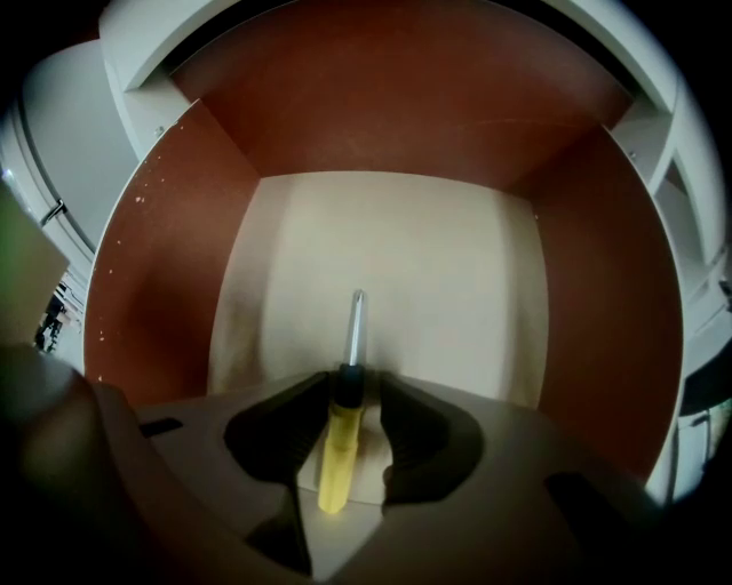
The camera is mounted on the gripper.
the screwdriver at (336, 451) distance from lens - 0.093 m
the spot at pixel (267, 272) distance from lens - 0.130 m
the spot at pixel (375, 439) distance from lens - 0.097 m
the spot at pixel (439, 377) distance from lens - 0.100 m
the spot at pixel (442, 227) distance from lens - 0.118 m
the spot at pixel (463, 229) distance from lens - 0.116 m
